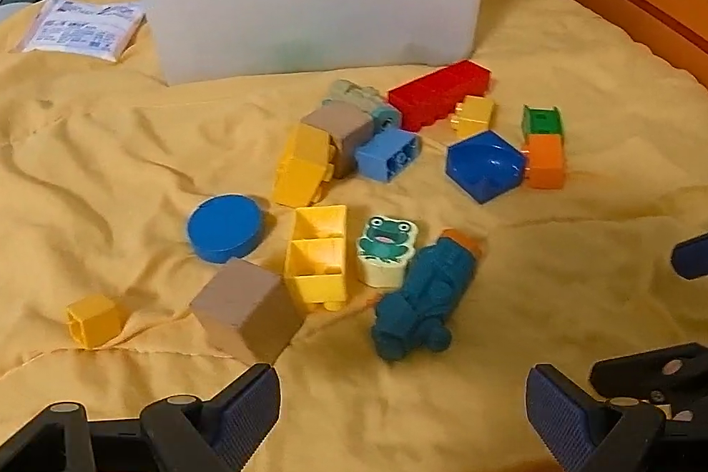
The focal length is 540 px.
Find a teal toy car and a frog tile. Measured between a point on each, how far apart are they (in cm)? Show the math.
Teal toy car: pixel (428, 297), depth: about 21.4 cm
Frog tile: pixel (387, 247), depth: about 23.7 cm
Gap in the image plane: about 2.7 cm
Depth gap = 23.7 - 21.4 = 2.3 cm
Straight-line distance = sqrt(gap in the image plane^2 + depth gap^2) = sqrt(2.7^2 + 2.3^2) = 3.5 cm
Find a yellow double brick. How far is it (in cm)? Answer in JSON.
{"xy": [319, 262], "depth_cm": 22.9}
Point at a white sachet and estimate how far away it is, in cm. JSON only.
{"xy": [81, 28], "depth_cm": 39.4}
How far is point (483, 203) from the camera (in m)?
0.277
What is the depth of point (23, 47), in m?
0.376
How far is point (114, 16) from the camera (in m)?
0.411
